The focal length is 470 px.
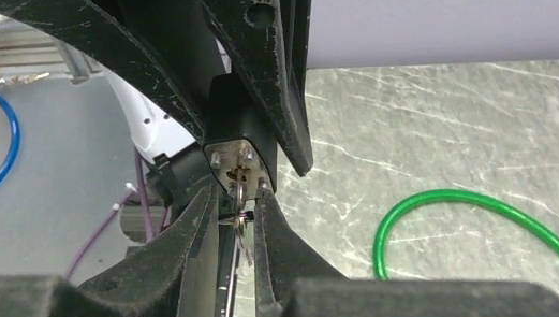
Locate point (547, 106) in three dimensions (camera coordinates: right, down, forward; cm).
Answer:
(35.5, -6.9, 63.2)

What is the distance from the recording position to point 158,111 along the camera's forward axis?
1.352 ft

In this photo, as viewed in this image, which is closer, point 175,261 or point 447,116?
point 175,261

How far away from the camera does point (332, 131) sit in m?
0.641

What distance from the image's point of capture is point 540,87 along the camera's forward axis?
0.654 meters

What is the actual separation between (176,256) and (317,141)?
1.799ft

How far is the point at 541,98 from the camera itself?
25.28 inches

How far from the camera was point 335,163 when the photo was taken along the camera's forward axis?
23.84 inches

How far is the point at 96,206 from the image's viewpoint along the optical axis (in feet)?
1.945

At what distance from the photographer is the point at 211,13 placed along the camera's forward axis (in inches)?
4.58

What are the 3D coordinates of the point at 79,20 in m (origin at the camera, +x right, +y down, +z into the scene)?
(-0.050, -0.034, 0.112)

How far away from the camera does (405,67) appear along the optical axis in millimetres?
705

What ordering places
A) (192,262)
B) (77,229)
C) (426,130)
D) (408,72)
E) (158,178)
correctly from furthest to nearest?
(408,72) > (426,130) > (77,229) > (158,178) > (192,262)

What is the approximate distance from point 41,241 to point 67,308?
1.994 feet

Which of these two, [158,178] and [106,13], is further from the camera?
[158,178]

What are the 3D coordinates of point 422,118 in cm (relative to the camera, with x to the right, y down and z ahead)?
(19.1, -5.4, 63.8)

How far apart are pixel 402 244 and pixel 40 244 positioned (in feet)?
1.431

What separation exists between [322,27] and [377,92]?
127 millimetres

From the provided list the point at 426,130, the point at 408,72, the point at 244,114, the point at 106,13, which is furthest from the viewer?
the point at 408,72

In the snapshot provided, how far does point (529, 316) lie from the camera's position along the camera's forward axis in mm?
33

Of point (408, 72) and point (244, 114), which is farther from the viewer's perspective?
point (408, 72)

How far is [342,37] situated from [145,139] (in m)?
0.392

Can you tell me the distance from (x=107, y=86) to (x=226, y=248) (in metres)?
0.365
